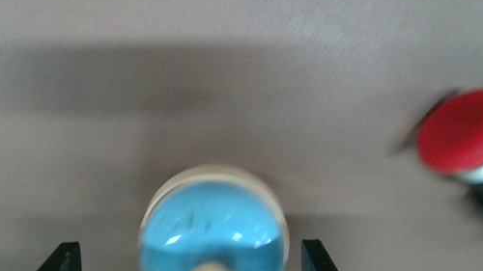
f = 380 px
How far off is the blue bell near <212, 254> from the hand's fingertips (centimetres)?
The fingertips are 3.4 cm from the blue bell near <212, 254>.

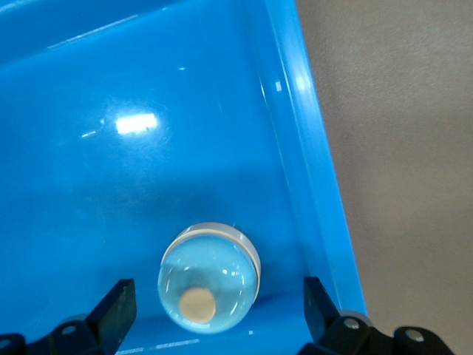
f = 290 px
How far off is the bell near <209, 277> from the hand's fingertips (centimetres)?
The fingertips are 1.1 cm from the bell near <209, 277>.

